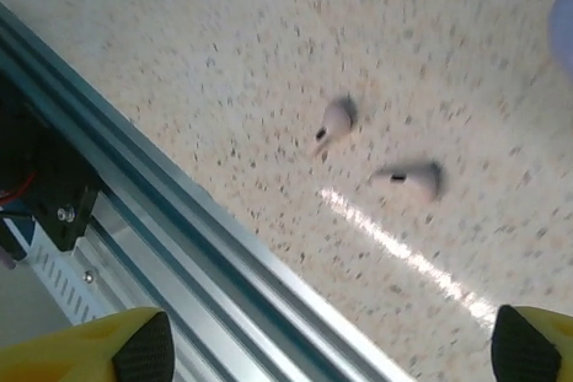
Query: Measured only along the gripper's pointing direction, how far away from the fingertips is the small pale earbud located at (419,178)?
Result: Roughly 11 centimetres ahead of the tips.
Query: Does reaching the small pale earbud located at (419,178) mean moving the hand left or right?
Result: Looks like right.
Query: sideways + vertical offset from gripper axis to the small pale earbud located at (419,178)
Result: The gripper should go 4 centimetres to the right and 3 centimetres down.
